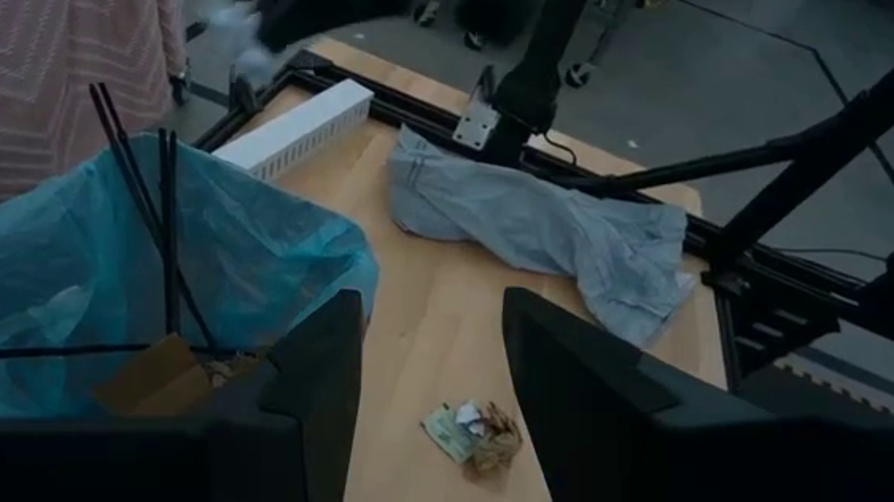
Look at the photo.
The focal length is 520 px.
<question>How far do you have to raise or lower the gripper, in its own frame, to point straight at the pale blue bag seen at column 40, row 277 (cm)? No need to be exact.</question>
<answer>You'd move 8cm down.</answer>
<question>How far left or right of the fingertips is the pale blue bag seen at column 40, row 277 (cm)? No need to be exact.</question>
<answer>My estimate is 22cm to the left.</answer>
